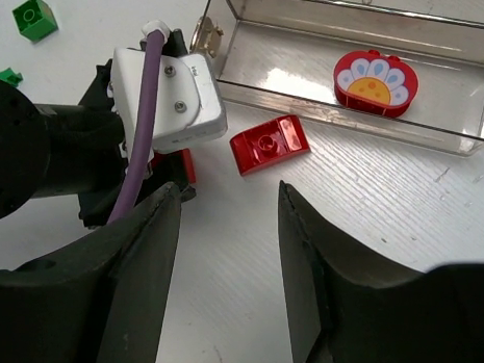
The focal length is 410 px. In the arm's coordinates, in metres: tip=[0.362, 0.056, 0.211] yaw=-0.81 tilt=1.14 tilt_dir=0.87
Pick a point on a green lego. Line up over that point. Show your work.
Green lego: pixel (35, 22)
Where the gripper would land: (289, 224)
Error right in the picture ≈ -0.254 m
Error up in the picture ≈ 0.202 m
Picture right, in the arm's axes = (cos(yaw), sin(yaw)) = (cos(-0.81), sin(-0.81)) = (0.689, -0.724)
Picture up, in the arm's axes = (-sin(yaw), cos(yaw)) = (0.724, 0.689)
Move = error right · picture right + error up · picture up = -0.254 · (0.689, -0.724) + 0.202 · (0.724, 0.689) = (-0.029, 0.323) m
Goal = tip + move = (0.362, 0.056) + (-0.029, 0.323) = (0.333, 0.379) m
Distance to move = √((-0.029)² + 0.323²) = 0.324 m
Lined up before the move (within 0.02 m)? 0.324 ≥ 0.02, so no
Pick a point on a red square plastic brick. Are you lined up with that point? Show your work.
Red square plastic brick: pixel (270, 144)
Where the gripper would land: (289, 224)
Error right in the picture ≈ -0.014 m
Error up in the picture ≈ 0.065 m
Picture right, in the arm's axes = (cos(yaw), sin(yaw)) = (cos(-0.81), sin(-0.81)) = (0.689, -0.724)
Picture up, in the arm's axes = (-sin(yaw), cos(yaw)) = (0.724, 0.689)
Move = error right · picture right + error up · picture up = -0.014 · (0.689, -0.724) + 0.065 · (0.724, 0.689) = (0.037, 0.055) m
Goal = tip + move = (0.362, 0.056) + (0.037, 0.055) = (0.399, 0.111) m
Distance to move = √(0.037² + 0.055²) = 0.066 m
Lined up (within 0.02 m)? 0.066 ≥ 0.02, so no
